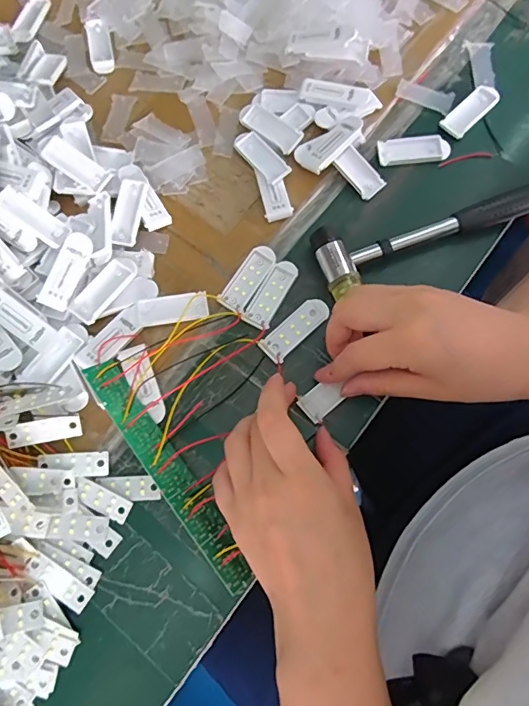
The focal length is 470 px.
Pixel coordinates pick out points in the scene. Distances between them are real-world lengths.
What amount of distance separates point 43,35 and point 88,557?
1.502 ft

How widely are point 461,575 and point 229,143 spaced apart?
0.37 metres

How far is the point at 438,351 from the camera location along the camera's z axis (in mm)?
266

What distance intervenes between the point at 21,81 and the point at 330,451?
38.1 cm

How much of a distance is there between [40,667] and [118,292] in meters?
0.25

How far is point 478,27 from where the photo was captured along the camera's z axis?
42.0cm

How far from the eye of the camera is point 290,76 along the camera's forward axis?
408 mm

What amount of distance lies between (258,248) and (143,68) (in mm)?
202

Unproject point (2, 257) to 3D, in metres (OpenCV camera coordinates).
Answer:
(-0.185, -0.067, 0.333)

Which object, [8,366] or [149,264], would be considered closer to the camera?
[8,366]

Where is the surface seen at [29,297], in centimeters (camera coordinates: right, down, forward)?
(-17.3, -4.1, 34.8)

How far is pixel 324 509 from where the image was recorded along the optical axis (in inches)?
10.00

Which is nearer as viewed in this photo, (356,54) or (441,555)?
(441,555)

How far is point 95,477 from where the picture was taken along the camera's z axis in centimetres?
32.5

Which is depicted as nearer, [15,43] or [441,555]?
[441,555]

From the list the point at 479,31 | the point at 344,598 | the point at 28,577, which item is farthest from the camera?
the point at 479,31

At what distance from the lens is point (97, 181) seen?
367 mm

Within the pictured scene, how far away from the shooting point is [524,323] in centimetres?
27.7

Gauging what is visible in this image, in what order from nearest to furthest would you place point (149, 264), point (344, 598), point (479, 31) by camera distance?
1. point (344, 598)
2. point (149, 264)
3. point (479, 31)

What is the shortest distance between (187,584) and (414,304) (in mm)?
228

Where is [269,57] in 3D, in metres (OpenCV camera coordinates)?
(0.004, -0.251, 0.402)

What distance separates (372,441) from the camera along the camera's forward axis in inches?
18.88

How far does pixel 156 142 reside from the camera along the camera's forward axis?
0.39m
